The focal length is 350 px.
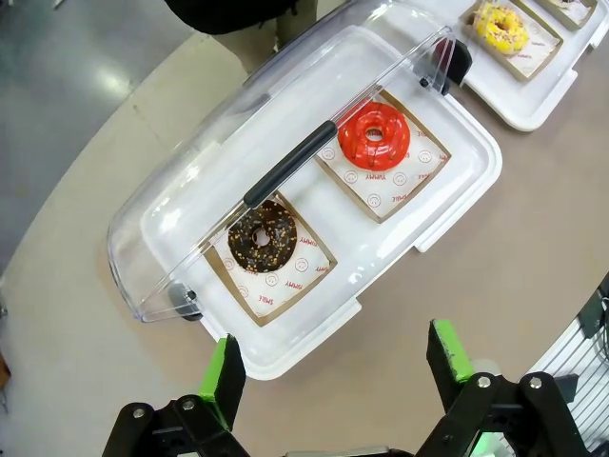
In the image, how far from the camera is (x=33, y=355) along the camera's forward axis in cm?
153.3

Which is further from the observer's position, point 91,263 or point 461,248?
point 91,263

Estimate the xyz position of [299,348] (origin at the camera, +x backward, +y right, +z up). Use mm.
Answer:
(-428, -6, -150)

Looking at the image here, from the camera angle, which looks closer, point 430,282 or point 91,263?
point 430,282

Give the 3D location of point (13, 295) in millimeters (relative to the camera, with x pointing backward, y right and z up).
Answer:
(-1615, -1854, -402)

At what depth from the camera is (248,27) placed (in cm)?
72.2

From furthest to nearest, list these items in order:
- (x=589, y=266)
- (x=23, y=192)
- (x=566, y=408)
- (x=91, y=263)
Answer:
(x=23, y=192) > (x=91, y=263) > (x=589, y=266) > (x=566, y=408)

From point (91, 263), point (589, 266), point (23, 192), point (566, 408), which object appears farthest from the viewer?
point (23, 192)

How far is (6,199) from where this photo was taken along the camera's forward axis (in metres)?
1.71

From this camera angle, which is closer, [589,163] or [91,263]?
[589,163]

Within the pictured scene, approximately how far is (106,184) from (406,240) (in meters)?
1.60

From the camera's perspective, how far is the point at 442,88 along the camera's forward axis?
39.0cm

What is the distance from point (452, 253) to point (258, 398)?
33.7 centimetres

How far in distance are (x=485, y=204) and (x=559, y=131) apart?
0.597 ft

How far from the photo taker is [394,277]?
0.44 meters

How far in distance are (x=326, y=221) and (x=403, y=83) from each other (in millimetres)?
224

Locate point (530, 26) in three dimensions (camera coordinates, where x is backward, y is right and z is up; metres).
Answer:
(-0.403, 0.371, 0.338)

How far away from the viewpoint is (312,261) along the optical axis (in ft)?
1.47

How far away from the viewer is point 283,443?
0.45 m

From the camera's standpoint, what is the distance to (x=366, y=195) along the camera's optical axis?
1.454 feet

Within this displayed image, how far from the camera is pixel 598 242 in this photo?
0.39m

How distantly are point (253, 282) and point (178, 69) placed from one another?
150.6cm

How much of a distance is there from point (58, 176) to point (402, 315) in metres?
1.99
